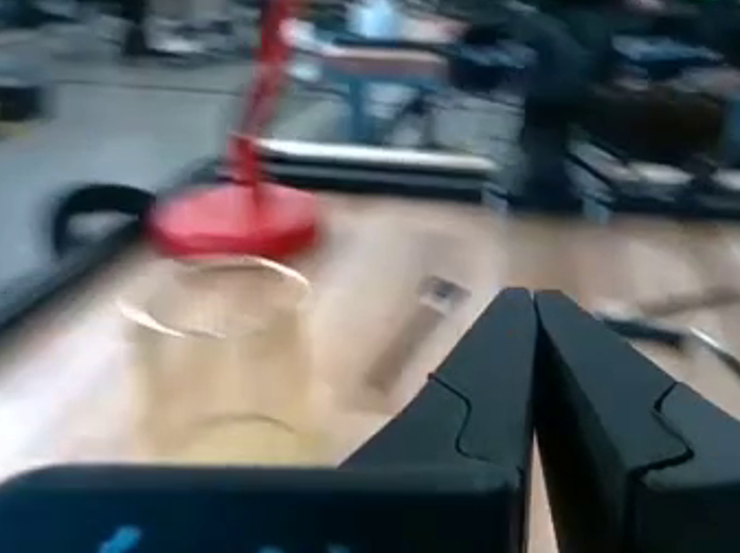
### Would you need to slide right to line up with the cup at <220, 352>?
No

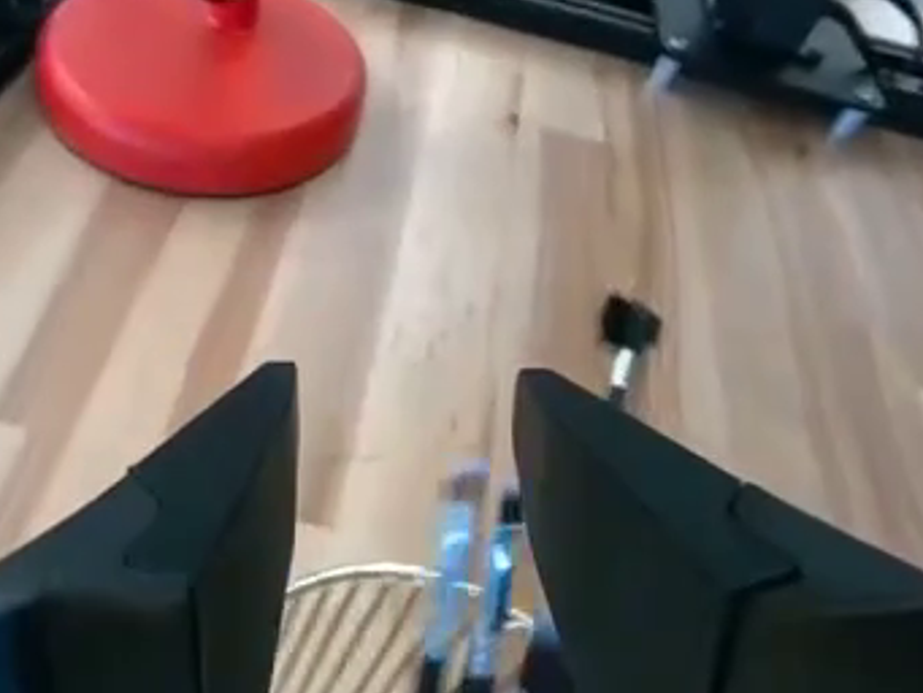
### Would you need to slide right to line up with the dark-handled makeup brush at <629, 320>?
Yes

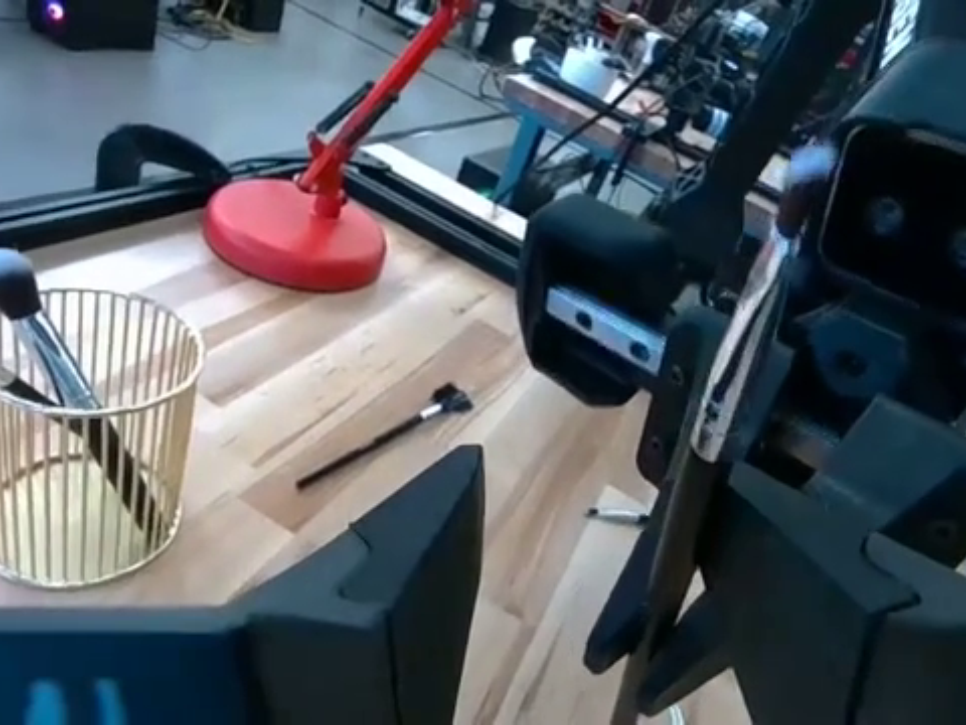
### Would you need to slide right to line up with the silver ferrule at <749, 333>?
Yes

